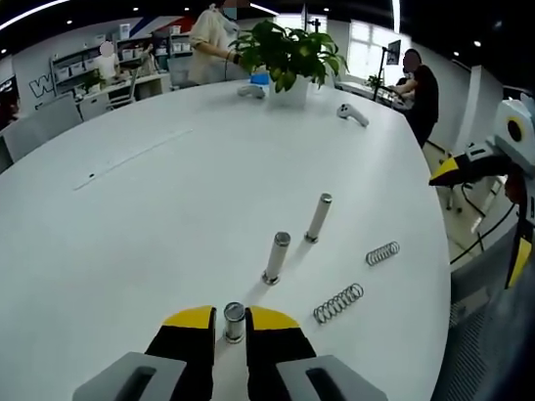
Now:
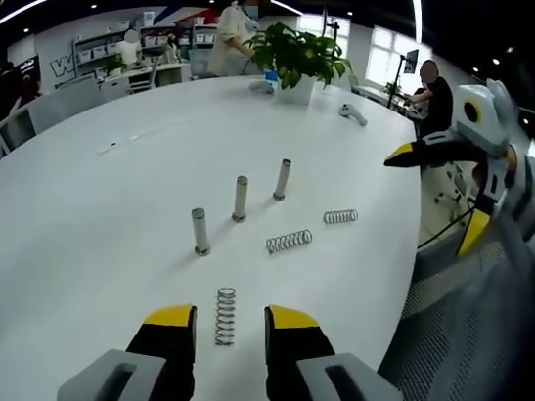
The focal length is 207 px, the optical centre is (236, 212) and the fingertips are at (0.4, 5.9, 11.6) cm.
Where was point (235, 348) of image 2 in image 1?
out of view
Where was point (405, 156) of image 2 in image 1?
[449, 175]
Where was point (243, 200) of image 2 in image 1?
[280, 261]
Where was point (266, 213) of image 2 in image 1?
[303, 263]
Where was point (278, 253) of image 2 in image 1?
[329, 320]
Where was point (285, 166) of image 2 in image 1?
[323, 203]
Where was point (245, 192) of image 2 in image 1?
[283, 253]
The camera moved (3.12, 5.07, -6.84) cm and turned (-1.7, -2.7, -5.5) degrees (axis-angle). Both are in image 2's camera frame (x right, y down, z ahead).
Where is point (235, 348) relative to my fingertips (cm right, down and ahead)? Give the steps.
Same point in image 1: out of view, so can't triangulate
Depth ≈ 14.7 cm
Right of the camera ≈ 0.0 cm
Down from the camera ≈ 11.4 cm
From the fingertips = (right, down, depth) - fingertips = (0.0, 11.4, 14.7) - (0.4, 5.9, 11.6) = (-0.4, 5.5, 3.1) cm
Is that point where the fingertips would close? no
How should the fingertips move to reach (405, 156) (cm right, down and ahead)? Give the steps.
Same point in image 1: (449, 175)
Lens distortion: too large to triangulate
Depth ≈ 19.2 cm
Right of the camera ≈ 21.7 cm
Down from the camera ≈ -7.2 cm
From the fingertips = (right, down, depth) - fingertips = (21.7, -7.2, 19.2) - (0.4, 5.9, 11.6) = (21.3, -13.1, 7.6) cm
Is that point where the fingertips would close? no
